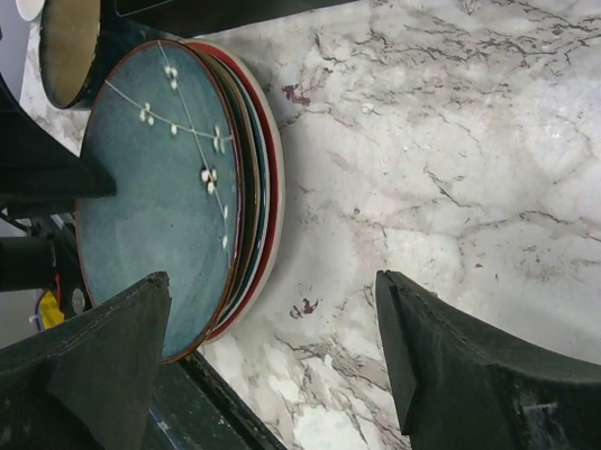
Suppose the image is mirrored so that its top and bottom trade places. Is the dark bowl seen at [84, 37] then on the right or left side? Left.
Dragging the dark bowl seen at [84, 37] to the left in the image: toward the centre or away from the centre? Away from the centre.
If the teal-blue plate seen at [160, 127] were pushed sideways toward the image's nearest edge, would it go left or right? Left.
Should the camera swing right or left to bring the teal-blue plate seen at [160, 127] toward the centre of the view? Left.
